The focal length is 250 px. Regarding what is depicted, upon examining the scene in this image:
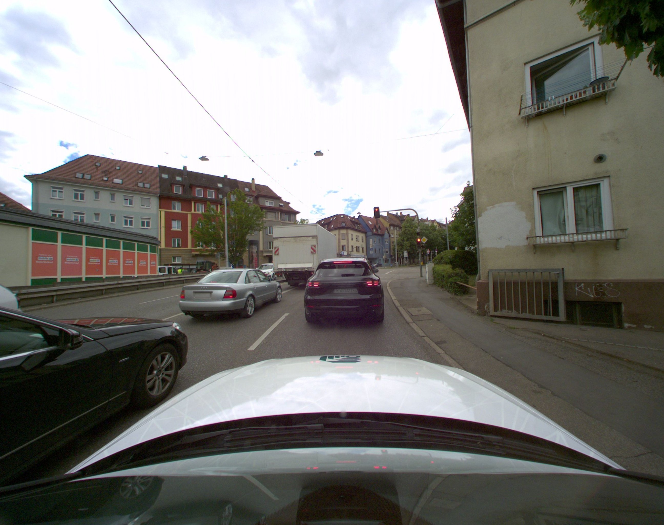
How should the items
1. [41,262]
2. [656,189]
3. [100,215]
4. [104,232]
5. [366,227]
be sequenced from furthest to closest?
[366,227] > [100,215] > [104,232] > [41,262] > [656,189]

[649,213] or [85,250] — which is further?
[85,250]

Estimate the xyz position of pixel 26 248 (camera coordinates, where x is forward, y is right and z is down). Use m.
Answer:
(10.78, -13.48, -0.52)

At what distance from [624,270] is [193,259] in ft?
170

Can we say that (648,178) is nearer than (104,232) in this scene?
Yes

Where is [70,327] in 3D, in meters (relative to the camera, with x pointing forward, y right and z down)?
(1.89, -2.02, 0.50)

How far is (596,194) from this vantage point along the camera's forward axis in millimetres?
5257

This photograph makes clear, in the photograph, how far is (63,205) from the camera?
118 feet

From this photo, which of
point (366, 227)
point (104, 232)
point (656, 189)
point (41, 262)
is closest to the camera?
point (656, 189)

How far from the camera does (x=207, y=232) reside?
89.7 feet

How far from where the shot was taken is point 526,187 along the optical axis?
5.84 m

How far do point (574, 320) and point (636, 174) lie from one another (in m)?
3.09

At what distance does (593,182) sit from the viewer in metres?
5.23

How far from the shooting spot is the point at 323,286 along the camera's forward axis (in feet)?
18.7

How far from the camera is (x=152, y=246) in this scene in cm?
1863

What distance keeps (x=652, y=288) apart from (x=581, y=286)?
0.97 m

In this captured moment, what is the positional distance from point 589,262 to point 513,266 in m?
1.30

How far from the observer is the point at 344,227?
6911 cm

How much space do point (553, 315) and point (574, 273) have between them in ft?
3.27

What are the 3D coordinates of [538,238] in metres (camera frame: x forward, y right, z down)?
(5.65, 4.60, -0.50)

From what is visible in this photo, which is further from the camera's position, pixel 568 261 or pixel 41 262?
pixel 41 262

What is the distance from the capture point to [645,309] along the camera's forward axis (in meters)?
4.71

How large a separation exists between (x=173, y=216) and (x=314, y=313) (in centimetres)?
4873
